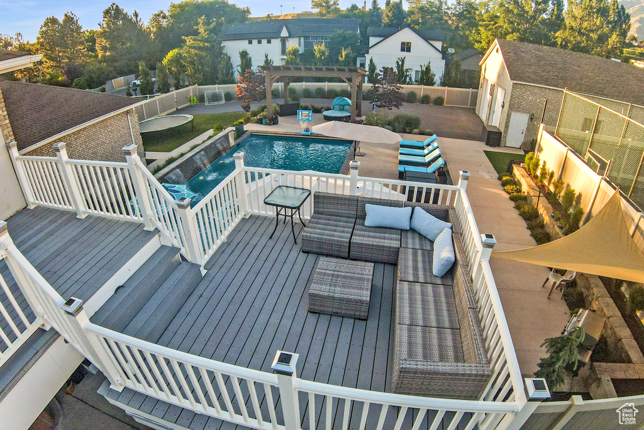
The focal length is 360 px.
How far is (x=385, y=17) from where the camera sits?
51.9 metres

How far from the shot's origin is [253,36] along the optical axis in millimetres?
36562

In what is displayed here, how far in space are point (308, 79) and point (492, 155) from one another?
19.0m

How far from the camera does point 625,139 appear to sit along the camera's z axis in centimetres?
677

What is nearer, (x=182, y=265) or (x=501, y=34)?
(x=182, y=265)

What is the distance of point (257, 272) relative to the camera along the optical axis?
4.89 m

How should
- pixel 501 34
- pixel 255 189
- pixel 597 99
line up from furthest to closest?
pixel 501 34 → pixel 597 99 → pixel 255 189

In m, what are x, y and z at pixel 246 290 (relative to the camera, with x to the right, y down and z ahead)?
(-0.95, 0.95, 4.57)

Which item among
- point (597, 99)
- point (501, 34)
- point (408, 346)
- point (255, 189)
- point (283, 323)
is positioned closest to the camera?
point (408, 346)

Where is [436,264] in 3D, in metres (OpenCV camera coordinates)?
(1.39, 0.60, 4.41)

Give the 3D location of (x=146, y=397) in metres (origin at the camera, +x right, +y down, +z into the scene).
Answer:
(-1.62, 1.68, 3.33)

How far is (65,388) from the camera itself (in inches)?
165

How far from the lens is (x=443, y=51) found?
124 feet

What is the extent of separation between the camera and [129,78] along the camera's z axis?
3334 cm

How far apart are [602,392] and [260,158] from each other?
11862 millimetres

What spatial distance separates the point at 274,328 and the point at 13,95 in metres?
10.5

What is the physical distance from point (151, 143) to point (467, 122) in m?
15.3

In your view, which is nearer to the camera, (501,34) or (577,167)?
(577,167)

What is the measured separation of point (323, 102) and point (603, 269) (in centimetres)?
1952

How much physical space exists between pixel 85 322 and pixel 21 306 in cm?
164

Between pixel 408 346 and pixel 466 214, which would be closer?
pixel 408 346

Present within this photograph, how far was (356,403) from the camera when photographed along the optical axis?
10.6 ft

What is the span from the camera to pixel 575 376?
466cm
